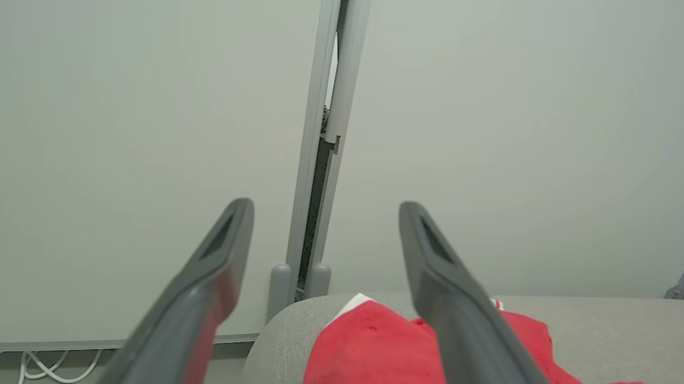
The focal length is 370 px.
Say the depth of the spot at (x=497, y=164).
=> 77.4 cm.
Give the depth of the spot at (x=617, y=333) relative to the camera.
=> 43.1 cm.
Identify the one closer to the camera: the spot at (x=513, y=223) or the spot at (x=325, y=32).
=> The spot at (x=325, y=32).
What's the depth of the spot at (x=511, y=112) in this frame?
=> 73.7 cm.
